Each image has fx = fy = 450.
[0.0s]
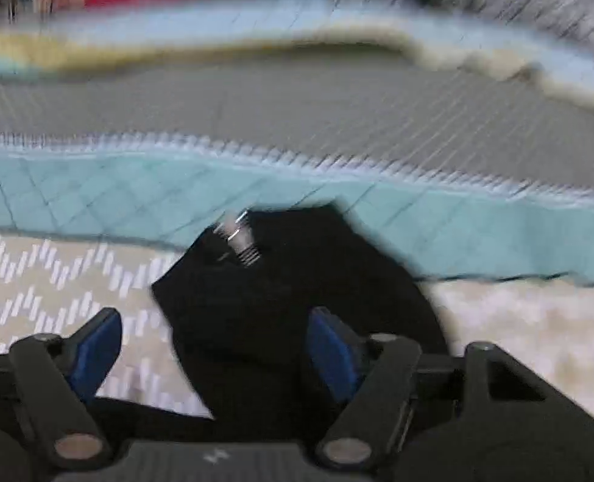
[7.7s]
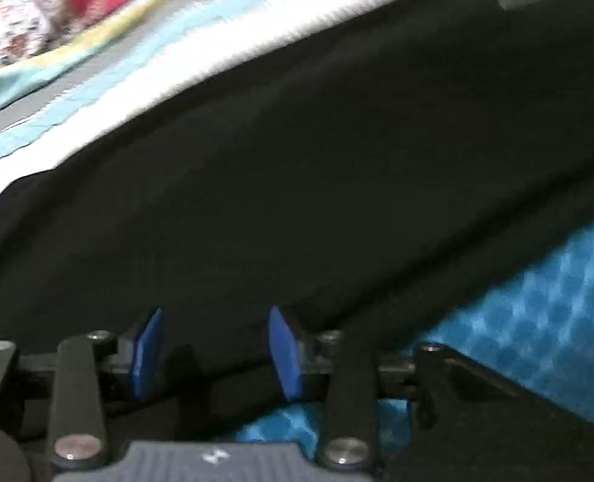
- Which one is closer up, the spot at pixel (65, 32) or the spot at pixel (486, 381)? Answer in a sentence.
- Of the spot at pixel (65, 32) and the spot at pixel (486, 381), the camera is closer to the spot at pixel (486, 381).
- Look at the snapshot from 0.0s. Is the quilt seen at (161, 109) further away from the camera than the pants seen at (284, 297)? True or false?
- true
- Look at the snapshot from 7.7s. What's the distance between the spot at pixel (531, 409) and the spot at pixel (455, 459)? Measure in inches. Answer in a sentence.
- Between the spot at pixel (531, 409) and the spot at pixel (455, 459), the distance is 0.8 inches.
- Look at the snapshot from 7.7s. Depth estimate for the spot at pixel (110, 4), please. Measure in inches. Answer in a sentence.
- Measured from the camera, the spot at pixel (110, 4) is 25.4 inches away.
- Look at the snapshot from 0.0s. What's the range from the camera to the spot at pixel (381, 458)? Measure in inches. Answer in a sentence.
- The distance between the lens and the spot at pixel (381, 458) is 2.4 inches.
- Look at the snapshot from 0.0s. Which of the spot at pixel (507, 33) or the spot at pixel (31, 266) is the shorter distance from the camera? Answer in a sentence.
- Of the spot at pixel (507, 33) and the spot at pixel (31, 266), nearest the camera position is the spot at pixel (31, 266).
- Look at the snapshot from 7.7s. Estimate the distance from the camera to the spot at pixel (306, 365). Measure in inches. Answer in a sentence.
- The distance from the camera to the spot at pixel (306, 365) is 3.6 inches.
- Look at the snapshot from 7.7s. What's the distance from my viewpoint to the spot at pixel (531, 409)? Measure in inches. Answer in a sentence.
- The spot at pixel (531, 409) sits 2.6 inches from the camera.
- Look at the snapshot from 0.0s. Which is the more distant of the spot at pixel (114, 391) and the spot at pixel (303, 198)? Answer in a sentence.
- Depth comparison of the spot at pixel (114, 391) and the spot at pixel (303, 198): the farther is the spot at pixel (303, 198).
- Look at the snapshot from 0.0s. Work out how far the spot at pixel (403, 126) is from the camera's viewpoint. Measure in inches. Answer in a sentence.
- Along the camera's viewing axis, the spot at pixel (403, 126) is 15.4 inches out.
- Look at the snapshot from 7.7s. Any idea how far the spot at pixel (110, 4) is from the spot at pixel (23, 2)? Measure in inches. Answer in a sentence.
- The real-world distance between the spot at pixel (110, 4) and the spot at pixel (23, 2) is approximately 7.6 inches.
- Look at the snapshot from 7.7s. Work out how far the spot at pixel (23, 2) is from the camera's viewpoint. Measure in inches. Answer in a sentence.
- The spot at pixel (23, 2) lies at roughly 25.5 inches from the camera.
